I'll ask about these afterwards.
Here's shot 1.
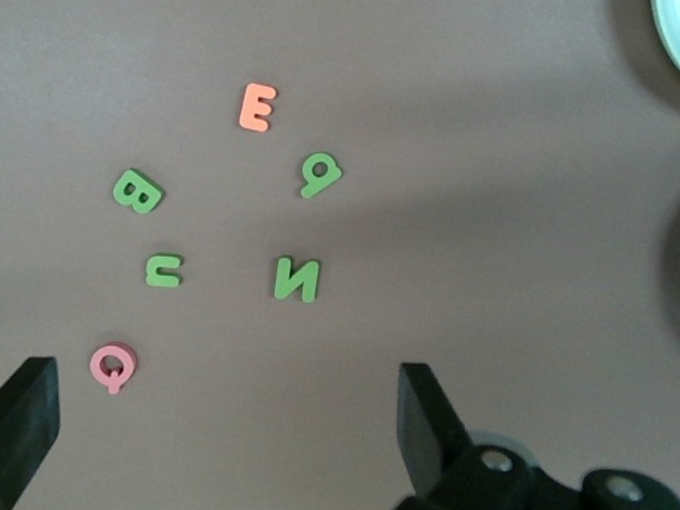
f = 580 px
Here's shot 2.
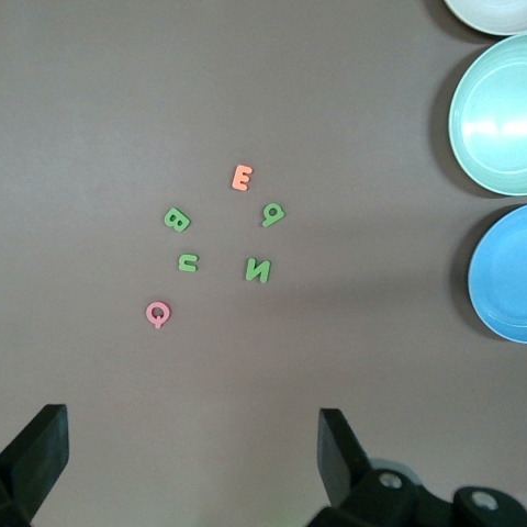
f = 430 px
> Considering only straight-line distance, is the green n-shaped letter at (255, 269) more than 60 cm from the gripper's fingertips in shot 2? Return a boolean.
false
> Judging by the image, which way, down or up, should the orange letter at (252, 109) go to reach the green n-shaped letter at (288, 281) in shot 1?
down
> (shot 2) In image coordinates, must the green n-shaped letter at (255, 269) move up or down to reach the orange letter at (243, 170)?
up
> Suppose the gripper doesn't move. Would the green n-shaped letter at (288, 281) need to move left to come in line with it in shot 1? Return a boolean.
true
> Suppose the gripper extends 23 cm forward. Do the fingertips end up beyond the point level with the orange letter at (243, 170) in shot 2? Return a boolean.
false
